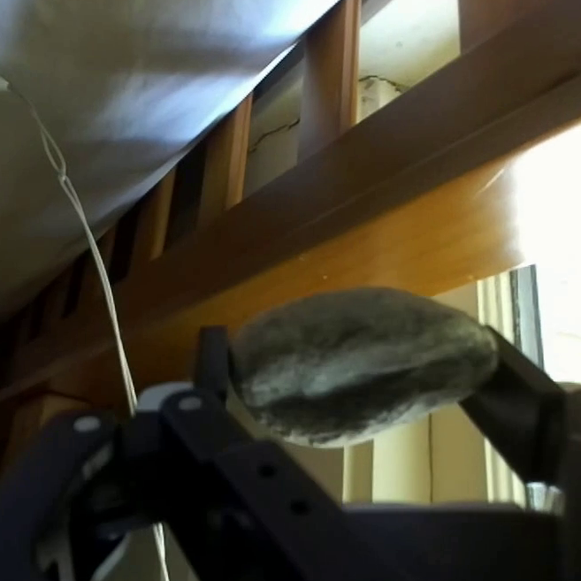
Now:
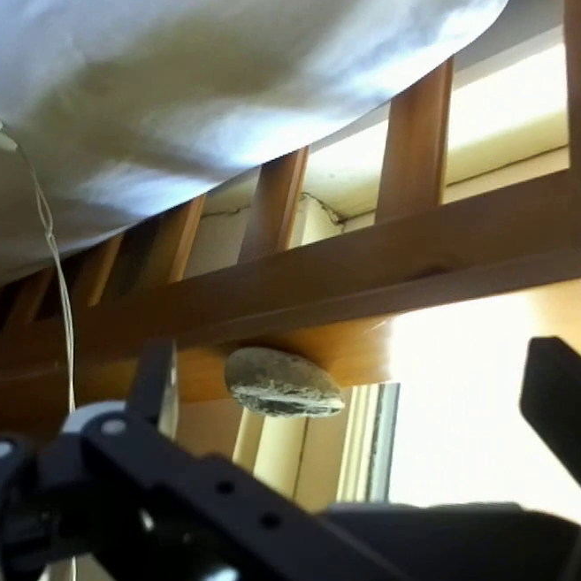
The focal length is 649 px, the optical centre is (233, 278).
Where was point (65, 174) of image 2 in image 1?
[75, 108]
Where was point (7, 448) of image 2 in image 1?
on the gripper
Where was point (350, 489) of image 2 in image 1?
hidden
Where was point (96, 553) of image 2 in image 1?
on the gripper
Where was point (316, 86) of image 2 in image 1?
out of view
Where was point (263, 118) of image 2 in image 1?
out of view
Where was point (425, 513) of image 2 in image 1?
on the gripper
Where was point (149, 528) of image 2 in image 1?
on the gripper
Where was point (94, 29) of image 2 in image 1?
out of view
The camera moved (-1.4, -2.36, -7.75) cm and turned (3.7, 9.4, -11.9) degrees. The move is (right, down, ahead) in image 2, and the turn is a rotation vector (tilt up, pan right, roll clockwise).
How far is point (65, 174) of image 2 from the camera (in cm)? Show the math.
In image 1: (75, 108)
Lens distortion: small
With the camera's turn undone = (75, 108) rotated by (-3.7, -9.4, 11.9) degrees = (-3, 104)
Disparity in y = 104 - 174 = -70 px
Pixels from centre = 104 - 278 = -174 px
Depth = (focal length · move down - pixels from centre · move ahead) / disparity = (649 · (-2.36) - (-174) · (-7.75)) / (-70) = (-1531.64 - 1348.5) / (-70) = -2880.14 / (-70) = 41.1 cm
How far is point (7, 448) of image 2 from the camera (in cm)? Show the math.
In image 1: it moves with the camera, so can't triangulate
Estimated depth ≈ 10.5 cm
